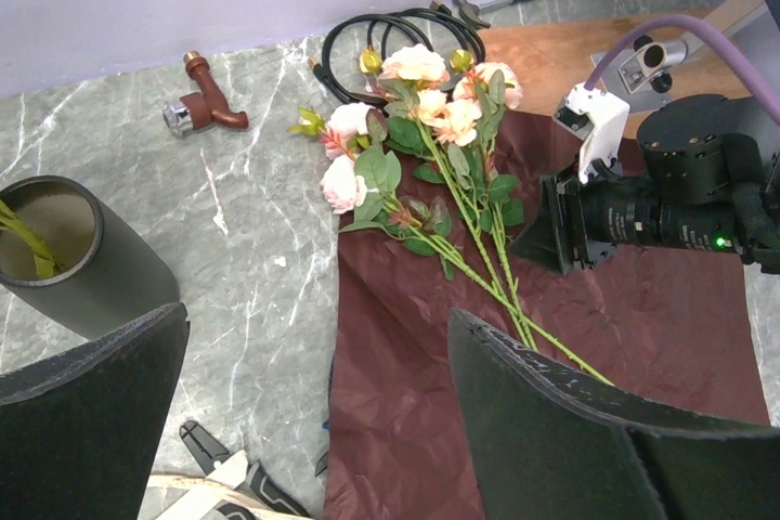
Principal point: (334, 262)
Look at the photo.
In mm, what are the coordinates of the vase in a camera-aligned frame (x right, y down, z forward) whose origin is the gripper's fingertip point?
(-141, -3, 163)
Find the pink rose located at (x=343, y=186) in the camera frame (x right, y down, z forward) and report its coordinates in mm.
(10, -80, 493)
